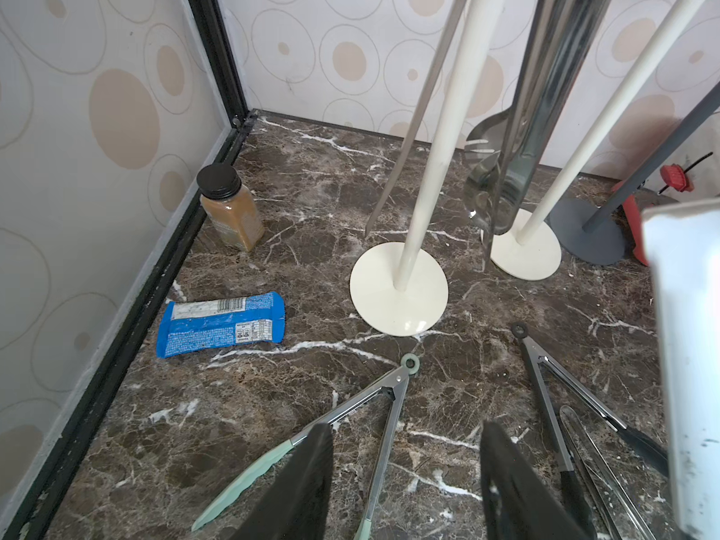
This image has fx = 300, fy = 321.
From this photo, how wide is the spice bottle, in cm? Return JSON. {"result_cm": 5.4}
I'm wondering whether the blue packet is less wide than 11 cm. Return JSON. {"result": true}
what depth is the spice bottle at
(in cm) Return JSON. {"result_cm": 34.3}
